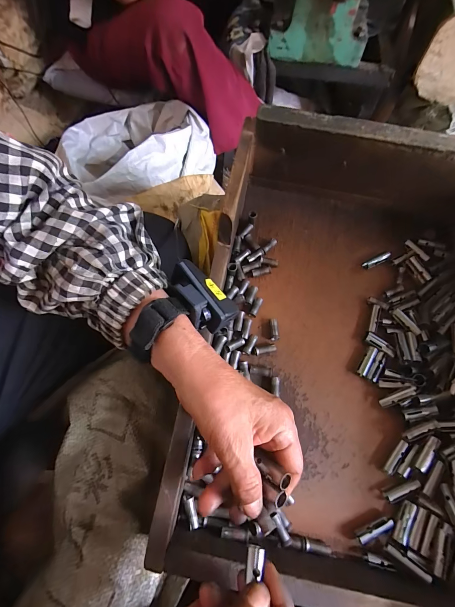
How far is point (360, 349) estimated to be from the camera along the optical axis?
0.341m

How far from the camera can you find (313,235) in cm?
39.6

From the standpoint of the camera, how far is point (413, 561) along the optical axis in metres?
0.257

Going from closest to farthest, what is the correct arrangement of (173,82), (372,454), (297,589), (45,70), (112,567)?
(297,589) < (112,567) < (372,454) < (173,82) < (45,70)

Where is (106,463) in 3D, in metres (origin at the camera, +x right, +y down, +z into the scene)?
(-0.126, 0.165, 0.296)

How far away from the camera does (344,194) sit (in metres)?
0.407

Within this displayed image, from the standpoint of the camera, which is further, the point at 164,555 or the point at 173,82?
the point at 173,82

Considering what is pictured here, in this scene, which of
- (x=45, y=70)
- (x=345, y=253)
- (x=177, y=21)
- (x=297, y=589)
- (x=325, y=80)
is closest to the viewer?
(x=297, y=589)

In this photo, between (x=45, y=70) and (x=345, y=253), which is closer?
(x=345, y=253)

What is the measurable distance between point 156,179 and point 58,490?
535mm

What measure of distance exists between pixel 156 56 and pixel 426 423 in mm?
767

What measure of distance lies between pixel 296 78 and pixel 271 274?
0.600 m

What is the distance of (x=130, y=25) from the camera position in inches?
24.16

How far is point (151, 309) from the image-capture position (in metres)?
0.226

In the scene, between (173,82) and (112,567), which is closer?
(112,567)

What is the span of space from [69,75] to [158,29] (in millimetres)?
449

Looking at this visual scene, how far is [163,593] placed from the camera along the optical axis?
0.859 feet

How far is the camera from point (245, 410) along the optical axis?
202 mm

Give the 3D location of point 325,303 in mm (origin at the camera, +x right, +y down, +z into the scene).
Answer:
(125, 0, 366)

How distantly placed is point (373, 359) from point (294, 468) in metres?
0.176

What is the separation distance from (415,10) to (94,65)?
3.895 feet

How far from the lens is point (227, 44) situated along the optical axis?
672mm

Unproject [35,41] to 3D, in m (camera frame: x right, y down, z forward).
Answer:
(-0.527, -0.720, 0.786)
